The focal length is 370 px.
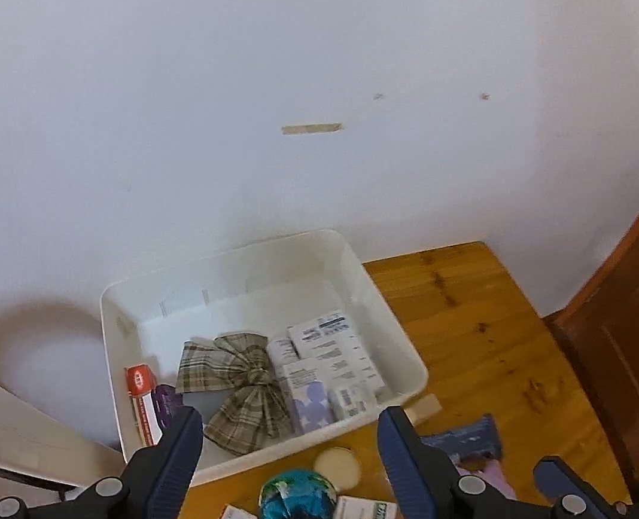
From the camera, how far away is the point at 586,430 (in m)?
0.369

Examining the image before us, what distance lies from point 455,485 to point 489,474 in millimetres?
363

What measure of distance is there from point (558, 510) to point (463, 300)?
481 mm

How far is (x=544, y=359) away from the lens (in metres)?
0.446

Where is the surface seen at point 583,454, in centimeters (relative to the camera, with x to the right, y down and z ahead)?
(36.7, 23.6, 34.7)

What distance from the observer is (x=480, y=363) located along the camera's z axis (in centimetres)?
44.3

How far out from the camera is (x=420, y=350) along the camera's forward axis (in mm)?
456

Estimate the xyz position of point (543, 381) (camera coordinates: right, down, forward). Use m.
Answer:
(0.317, 0.153, 0.423)

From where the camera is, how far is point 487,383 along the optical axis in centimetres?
42.2

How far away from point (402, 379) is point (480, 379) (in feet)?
0.386

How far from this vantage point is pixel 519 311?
0.502 metres

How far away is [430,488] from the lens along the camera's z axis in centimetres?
7.2

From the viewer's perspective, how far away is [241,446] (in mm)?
351

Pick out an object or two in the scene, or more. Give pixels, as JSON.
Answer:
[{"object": "white wall", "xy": [226, 100]}]
